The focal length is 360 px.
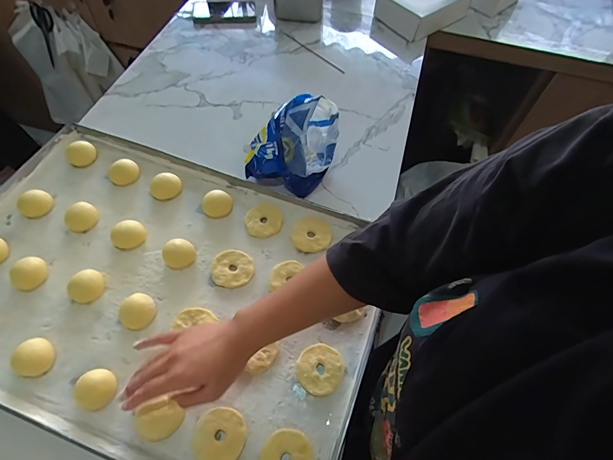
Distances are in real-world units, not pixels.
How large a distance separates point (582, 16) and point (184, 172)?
3.351 ft

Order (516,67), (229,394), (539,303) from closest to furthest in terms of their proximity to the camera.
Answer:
1. (539,303)
2. (229,394)
3. (516,67)

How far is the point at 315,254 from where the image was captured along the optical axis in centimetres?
55.3

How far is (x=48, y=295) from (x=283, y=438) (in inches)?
14.67

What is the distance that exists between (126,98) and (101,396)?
54.8cm

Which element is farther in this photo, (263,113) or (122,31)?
(122,31)

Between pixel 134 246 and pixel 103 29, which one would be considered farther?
pixel 103 29

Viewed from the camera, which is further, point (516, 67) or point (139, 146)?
point (516, 67)

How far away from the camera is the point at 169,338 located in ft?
1.445

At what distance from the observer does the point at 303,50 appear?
2.687ft

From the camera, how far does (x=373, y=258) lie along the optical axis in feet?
1.264

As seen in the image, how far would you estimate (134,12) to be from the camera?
3.557 feet

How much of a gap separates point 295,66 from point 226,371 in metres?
0.676

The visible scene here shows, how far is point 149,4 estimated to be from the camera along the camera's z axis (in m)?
1.053

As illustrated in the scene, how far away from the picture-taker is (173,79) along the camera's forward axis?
0.757 meters

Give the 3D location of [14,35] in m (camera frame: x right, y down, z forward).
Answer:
(-0.926, -0.618, 1.186)

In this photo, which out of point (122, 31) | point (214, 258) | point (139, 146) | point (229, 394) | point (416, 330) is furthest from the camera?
point (122, 31)

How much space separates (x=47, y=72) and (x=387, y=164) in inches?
50.07

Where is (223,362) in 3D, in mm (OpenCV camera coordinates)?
(-91, 146, 403)

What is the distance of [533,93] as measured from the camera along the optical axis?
94.7cm

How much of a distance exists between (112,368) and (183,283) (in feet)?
0.446

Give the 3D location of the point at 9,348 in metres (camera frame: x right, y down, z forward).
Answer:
(-0.381, 0.153, 0.474)

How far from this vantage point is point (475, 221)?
27.0 centimetres
